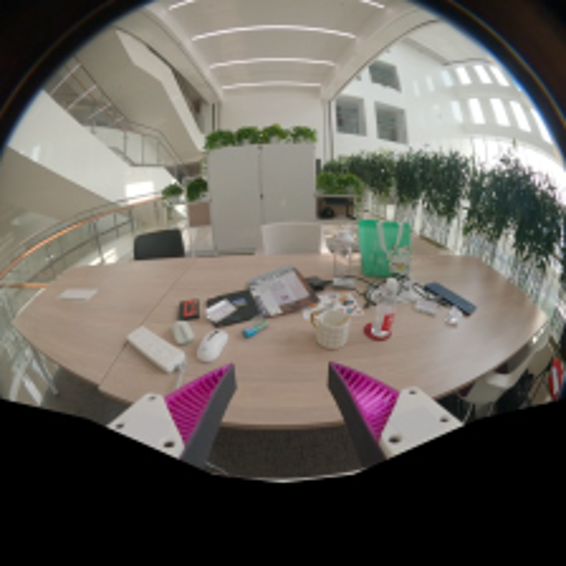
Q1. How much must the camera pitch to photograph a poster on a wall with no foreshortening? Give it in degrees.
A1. 27°

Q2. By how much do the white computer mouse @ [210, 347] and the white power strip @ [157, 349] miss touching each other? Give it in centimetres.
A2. 4 cm

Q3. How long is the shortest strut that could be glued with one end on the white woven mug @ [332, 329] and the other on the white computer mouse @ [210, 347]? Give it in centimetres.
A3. 24 cm

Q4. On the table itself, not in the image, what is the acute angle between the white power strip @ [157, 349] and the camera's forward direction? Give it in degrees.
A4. 65°

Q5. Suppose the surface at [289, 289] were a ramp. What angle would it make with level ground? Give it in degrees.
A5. 15°

